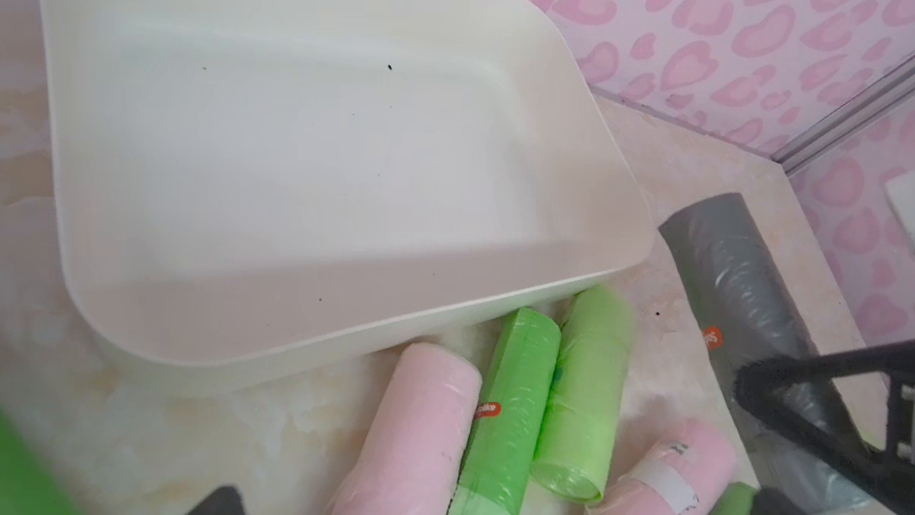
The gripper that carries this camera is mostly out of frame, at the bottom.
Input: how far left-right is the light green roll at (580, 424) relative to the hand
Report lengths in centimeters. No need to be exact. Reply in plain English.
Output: The sideways correction needed to align the end effector with the light green roll at (580, 424) is 5 cm to the right.
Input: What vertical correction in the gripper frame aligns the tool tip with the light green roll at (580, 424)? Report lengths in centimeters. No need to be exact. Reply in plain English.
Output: The up/down offset of the light green roll at (580, 424) from the tool axis, in the gripper's own frame, is 16 cm down.
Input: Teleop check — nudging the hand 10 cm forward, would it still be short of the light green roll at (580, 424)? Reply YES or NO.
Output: YES
